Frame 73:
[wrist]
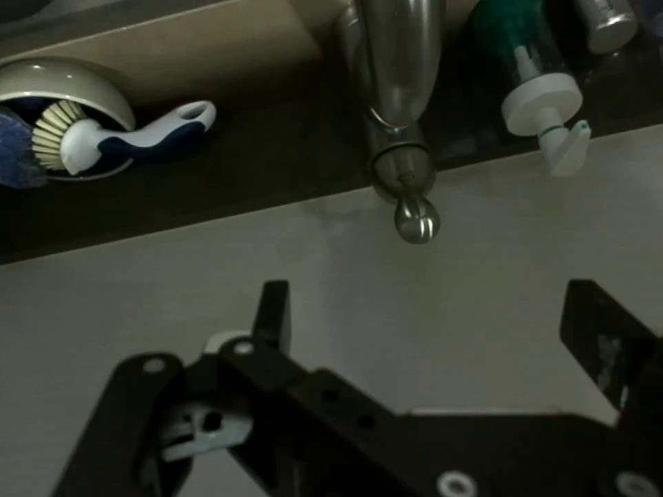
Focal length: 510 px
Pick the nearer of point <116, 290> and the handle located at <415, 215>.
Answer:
the handle located at <415, 215>
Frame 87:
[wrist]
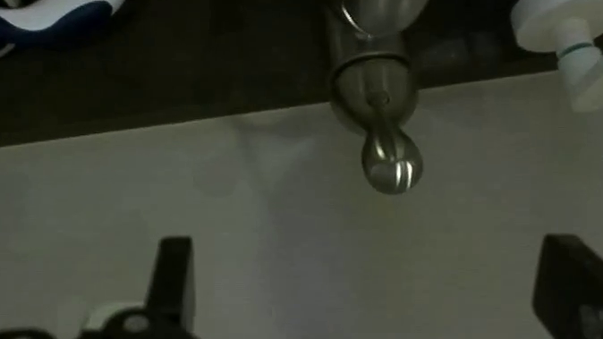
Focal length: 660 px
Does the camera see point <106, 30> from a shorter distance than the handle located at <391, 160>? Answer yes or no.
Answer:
no
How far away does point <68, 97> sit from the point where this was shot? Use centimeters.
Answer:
49 cm
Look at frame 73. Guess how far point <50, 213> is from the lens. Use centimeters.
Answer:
52 cm
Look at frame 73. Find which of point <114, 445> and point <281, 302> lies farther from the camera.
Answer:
point <281, 302>
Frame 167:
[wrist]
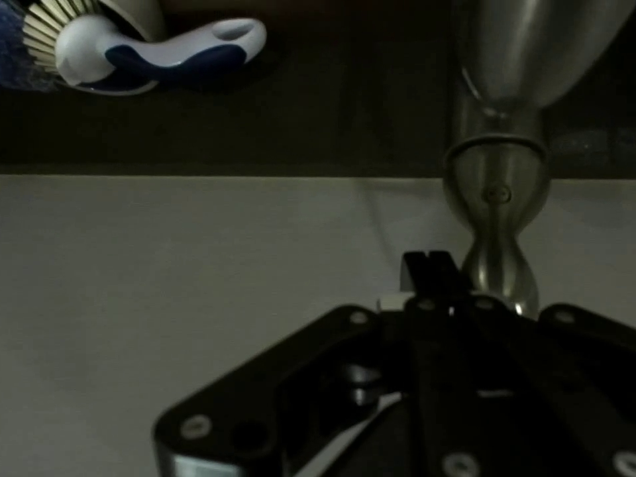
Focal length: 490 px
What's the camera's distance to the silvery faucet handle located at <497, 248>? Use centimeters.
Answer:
17 cm
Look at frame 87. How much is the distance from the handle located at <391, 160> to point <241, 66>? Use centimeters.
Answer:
22 cm
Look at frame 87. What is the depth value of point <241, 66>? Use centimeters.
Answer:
49 cm
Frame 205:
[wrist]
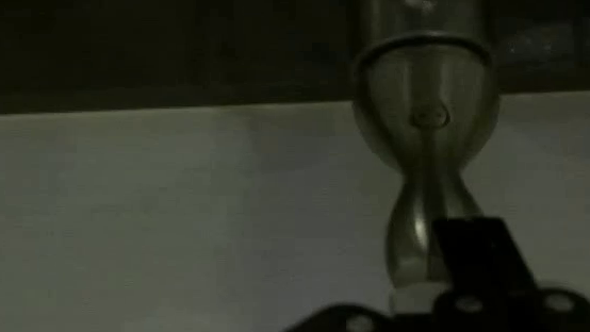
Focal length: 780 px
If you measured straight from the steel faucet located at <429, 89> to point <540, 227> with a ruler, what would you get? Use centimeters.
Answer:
14 cm
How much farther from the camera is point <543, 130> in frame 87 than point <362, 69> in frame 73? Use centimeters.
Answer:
8 cm
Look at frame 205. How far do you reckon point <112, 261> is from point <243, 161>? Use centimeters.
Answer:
8 cm
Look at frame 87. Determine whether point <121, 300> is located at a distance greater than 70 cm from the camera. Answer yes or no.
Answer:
no
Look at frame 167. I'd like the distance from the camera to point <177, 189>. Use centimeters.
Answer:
40 cm
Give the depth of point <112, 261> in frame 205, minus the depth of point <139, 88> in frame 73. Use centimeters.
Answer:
-10 cm
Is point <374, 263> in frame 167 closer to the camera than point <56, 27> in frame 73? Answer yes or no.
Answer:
yes
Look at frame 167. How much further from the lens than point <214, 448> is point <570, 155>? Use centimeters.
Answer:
24 cm
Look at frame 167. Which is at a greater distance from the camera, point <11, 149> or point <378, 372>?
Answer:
point <11, 149>
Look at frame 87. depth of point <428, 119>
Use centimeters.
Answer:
48 cm
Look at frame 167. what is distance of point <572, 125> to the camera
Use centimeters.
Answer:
32 cm
